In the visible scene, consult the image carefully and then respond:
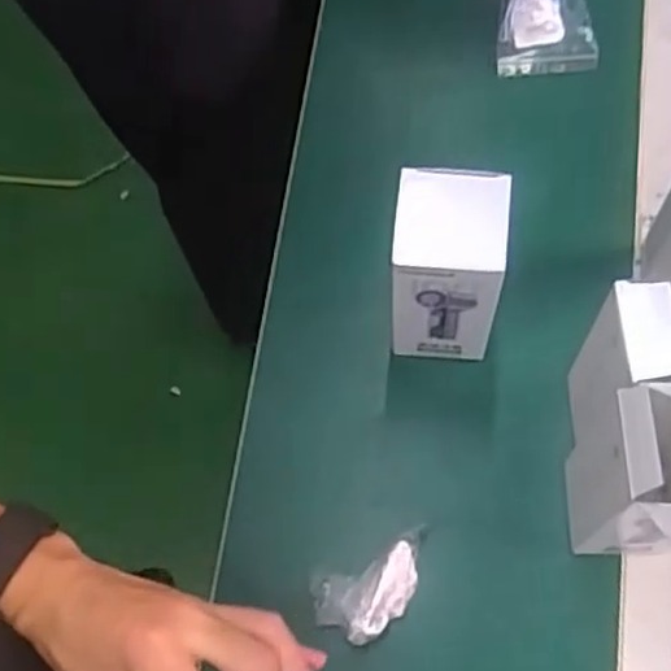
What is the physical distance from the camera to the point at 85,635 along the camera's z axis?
0.405m

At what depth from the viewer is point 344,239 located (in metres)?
1.080

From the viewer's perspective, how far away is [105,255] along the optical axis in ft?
5.283

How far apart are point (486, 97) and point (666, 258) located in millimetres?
392

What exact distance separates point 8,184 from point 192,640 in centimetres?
142.0

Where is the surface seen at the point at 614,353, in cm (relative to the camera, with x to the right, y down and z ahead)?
(18.3, 1.3, 57.7)

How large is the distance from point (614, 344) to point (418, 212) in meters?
0.154

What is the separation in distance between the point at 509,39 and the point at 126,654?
0.648 m

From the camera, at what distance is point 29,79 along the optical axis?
1.779 meters

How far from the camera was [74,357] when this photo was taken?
1.497 metres

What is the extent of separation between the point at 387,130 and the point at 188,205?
24.0 cm

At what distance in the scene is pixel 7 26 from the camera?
1.720 m

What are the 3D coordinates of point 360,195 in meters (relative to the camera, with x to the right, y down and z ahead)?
(0.030, -0.161, 1.051)

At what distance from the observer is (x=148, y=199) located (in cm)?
162.8

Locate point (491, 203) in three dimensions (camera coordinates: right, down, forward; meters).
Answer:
(0.101, -0.084, 0.582)

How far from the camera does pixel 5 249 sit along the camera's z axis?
5.350 feet

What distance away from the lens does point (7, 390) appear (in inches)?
57.29
